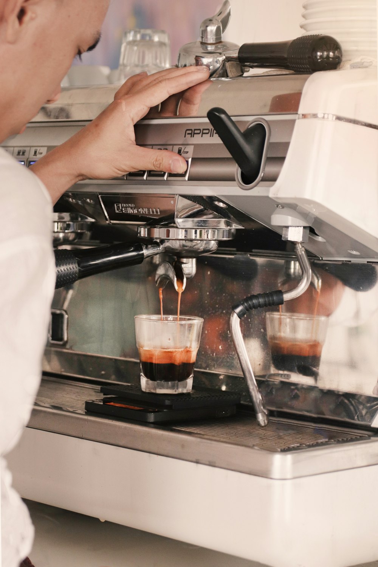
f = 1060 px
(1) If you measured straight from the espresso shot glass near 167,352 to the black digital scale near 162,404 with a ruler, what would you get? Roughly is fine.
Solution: 6 cm
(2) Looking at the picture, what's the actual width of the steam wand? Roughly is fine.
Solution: 7 cm
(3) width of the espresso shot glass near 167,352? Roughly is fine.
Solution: 6 cm
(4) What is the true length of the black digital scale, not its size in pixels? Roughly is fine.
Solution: 17 cm
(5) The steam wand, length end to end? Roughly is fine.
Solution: 20 cm
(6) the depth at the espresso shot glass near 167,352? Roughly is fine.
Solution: 118 cm
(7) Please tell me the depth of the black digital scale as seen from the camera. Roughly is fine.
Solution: 115 cm
